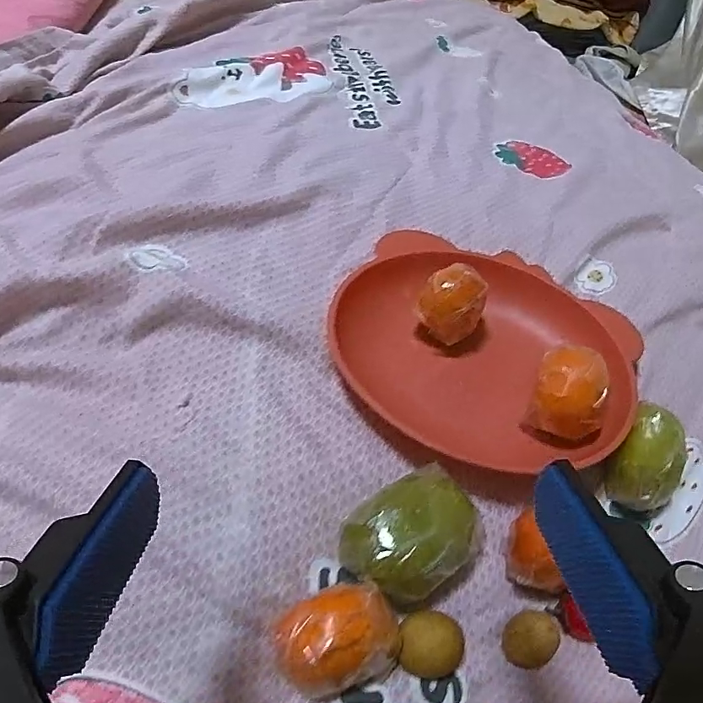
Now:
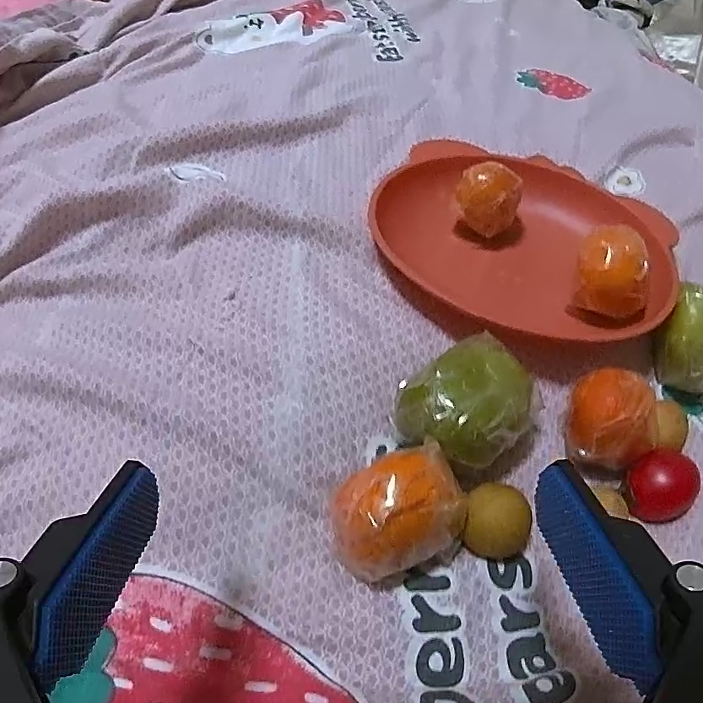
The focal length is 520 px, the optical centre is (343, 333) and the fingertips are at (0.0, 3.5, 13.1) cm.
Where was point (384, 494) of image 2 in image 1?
[321, 633]
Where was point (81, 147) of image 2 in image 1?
[44, 213]
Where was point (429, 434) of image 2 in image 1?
[369, 573]
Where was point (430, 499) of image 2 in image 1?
[365, 638]
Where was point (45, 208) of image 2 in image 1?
[3, 289]
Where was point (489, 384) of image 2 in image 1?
[430, 525]
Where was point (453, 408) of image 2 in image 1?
[394, 548]
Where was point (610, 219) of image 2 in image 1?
[574, 333]
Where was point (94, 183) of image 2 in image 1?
[53, 264]
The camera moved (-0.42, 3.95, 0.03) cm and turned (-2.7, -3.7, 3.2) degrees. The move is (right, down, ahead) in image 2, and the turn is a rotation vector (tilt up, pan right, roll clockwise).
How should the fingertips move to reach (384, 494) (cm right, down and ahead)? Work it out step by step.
In image 1: (321, 633)
Lens distortion: too large to triangulate
Depth by eye ≈ 14.6 cm
Right of the camera ≈ 1.2 cm
Down from the camera ≈ 4.7 cm
From the fingertips = (right, down, depth) − fingertips = (1.2, 4.7, 14.6) − (0.0, 3.5, 13.1) = (1.2, 1.2, 1.5) cm
Would the fingertips close on that exact spot? maybe
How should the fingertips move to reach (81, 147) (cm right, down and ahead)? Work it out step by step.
In image 1: (44, 213)
Lens distortion: too large to triangulate
Depth by eye ≈ 26.7 cm
Right of the camera ≈ -15.6 cm
Down from the camera ≈ -11.1 cm
From the fingertips = (right, down, depth) − fingertips = (-15.6, -11.1, 26.7) − (0.0, 3.5, 13.1) = (-15.6, -14.6, 13.6) cm
Would the fingertips close on that exact spot? no
